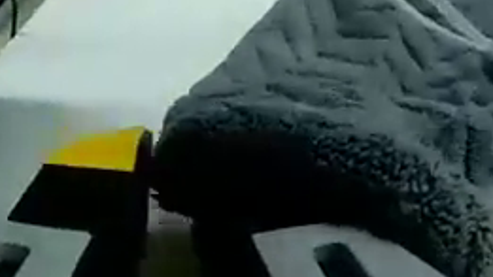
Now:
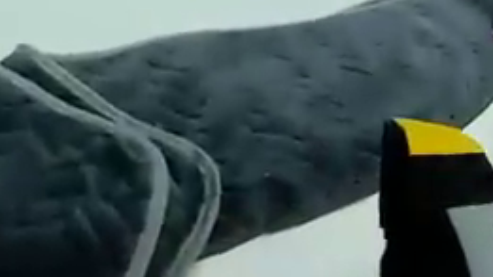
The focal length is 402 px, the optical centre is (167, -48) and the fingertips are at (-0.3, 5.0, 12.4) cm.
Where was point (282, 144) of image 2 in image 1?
out of view
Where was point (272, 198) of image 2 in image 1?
out of view
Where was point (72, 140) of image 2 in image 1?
[442, 52]
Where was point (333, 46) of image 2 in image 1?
out of view
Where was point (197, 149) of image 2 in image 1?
out of view
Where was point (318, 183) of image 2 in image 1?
out of view
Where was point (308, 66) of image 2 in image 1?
out of view
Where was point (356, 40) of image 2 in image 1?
out of view
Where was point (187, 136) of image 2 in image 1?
out of view
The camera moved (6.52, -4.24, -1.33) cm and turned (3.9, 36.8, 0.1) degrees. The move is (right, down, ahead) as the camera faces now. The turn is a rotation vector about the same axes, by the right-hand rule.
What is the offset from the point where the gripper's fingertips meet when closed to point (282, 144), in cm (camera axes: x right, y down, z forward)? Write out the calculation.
Same point in image 1: out of view, so can't triangulate
Depth ~ 21.0 cm
Right of the camera ~ 6.8 cm
Down from the camera ~ 11.3 cm
From the fingertips = (right, down, depth) - fingertips = (6.8, 11.3, 21.0) - (-0.3, 5.0, 12.4) = (7.1, 6.3, 8.6) cm
Between the fingers? no
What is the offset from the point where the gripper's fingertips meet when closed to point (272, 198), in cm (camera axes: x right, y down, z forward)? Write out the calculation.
Same point in image 1: out of view, so can't triangulate
Depth ~ 17.5 cm
Right of the camera ~ 5.5 cm
Down from the camera ~ 12.9 cm
From the fingertips = (right, down, depth) - fingertips = (5.5, 12.9, 17.5) - (-0.3, 5.0, 12.4) = (5.8, 7.9, 5.1) cm
Between the fingers? no
